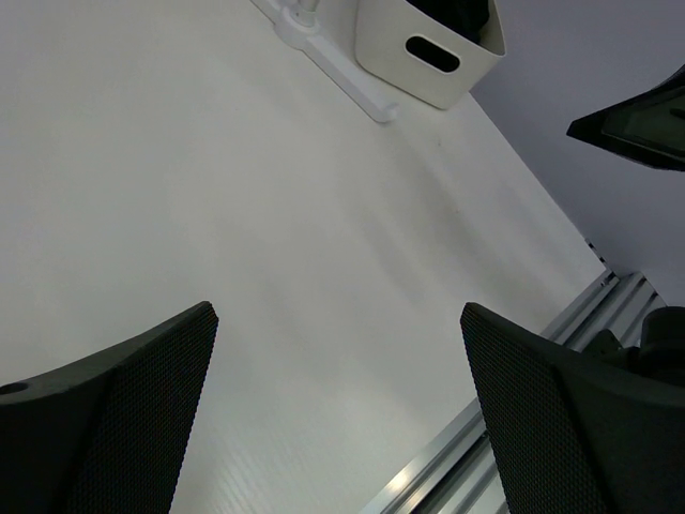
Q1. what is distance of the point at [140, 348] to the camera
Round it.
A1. Roughly 10 centimetres.

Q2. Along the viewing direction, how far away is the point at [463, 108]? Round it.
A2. Roughly 70 centimetres.

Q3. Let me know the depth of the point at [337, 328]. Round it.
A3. Roughly 39 centimetres.

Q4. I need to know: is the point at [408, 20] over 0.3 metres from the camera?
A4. Yes.

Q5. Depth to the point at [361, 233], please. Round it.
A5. Roughly 46 centimetres.

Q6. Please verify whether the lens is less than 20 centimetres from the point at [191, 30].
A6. No.

